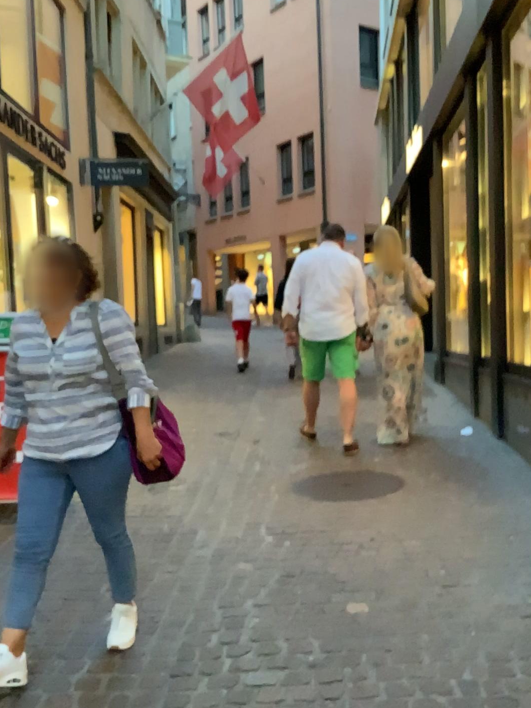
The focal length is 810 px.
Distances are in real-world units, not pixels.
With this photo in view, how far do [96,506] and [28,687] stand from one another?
647 mm

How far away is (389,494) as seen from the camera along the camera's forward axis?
16.0 feet

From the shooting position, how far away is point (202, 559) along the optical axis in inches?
155

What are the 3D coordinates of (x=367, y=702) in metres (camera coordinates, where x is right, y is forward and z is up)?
(0.32, 2.52, -1.10)

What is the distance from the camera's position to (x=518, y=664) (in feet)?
8.82

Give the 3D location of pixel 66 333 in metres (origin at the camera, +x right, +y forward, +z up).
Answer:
(-0.70, 2.87, 0.07)

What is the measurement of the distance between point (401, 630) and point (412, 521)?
1.36 m

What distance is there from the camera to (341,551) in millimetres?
3936

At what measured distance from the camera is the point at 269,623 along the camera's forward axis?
316 cm

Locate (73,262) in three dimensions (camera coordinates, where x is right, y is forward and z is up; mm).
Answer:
(-671, 2845, 322)

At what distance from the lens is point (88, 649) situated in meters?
3.02

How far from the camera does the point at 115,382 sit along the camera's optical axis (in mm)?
2868

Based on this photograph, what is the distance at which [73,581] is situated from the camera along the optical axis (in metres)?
3.67

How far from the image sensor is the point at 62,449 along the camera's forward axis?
2865 mm
